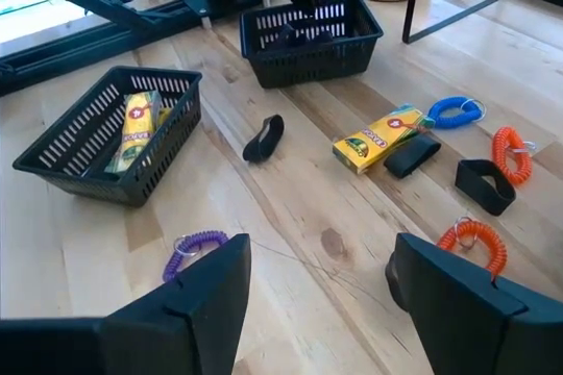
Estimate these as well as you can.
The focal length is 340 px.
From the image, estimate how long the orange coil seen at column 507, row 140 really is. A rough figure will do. about 52 millimetres
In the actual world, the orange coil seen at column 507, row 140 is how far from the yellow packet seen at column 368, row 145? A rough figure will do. about 131 millimetres
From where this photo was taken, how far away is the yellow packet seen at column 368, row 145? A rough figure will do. about 312 millimetres
